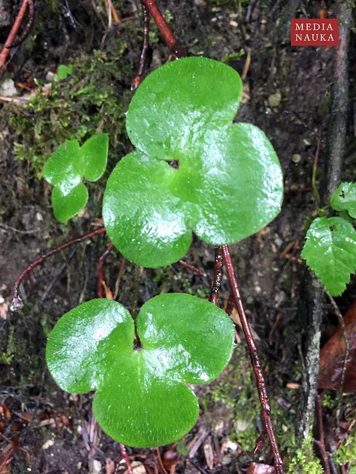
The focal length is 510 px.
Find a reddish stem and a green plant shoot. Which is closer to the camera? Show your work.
Reddish stem: pixel (44, 257), depth: about 19.7 cm
Green plant shoot: pixel (201, 171), depth: about 15.6 cm
Compare the depths: 15.6 < 19.7
Closer: green plant shoot
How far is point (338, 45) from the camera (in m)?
0.194
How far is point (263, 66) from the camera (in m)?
0.206
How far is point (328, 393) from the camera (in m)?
0.207
